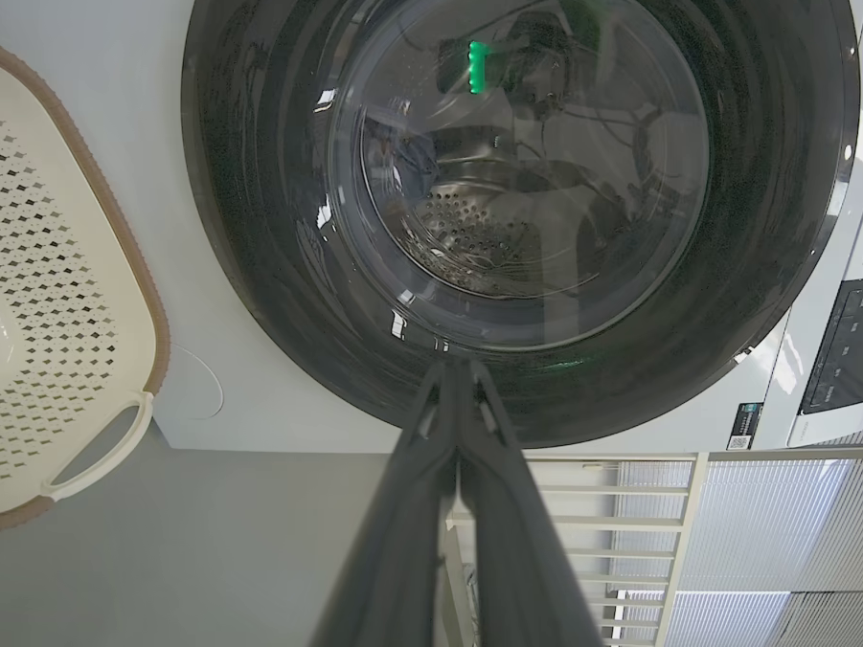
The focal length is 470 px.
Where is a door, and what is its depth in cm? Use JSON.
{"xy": [261, 246], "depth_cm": 34.4}
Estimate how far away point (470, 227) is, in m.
0.381
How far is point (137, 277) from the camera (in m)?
0.381
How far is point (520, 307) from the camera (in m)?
0.399
